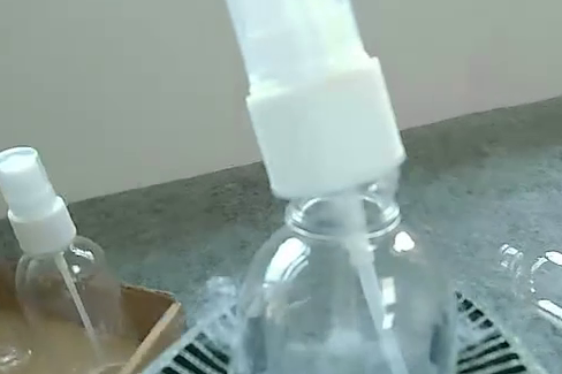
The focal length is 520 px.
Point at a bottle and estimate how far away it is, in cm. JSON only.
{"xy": [68, 289], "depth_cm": 23.7}
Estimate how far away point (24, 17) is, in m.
0.385
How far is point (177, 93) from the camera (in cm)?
45.1
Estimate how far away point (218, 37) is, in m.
0.440
